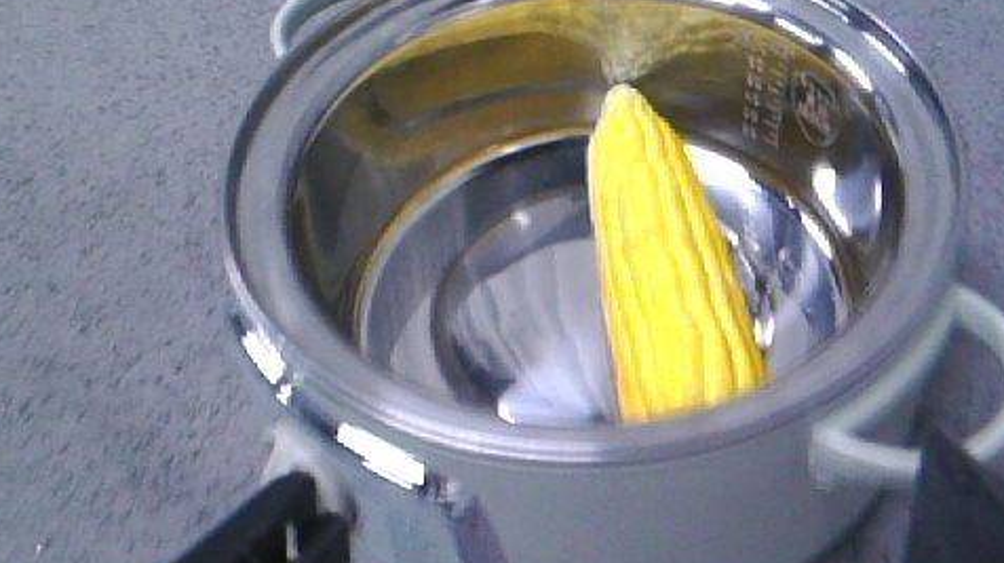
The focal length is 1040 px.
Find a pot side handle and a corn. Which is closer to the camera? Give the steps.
Pot side handle: pixel (844, 454), depth ≈ 27.9 cm
Corn: pixel (676, 311), depth ≈ 33.8 cm
Depths: 27.9 < 33.8
Answer: pot side handle
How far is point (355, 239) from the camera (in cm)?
38.9
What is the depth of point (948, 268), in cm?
29.7
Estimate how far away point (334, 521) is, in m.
0.112
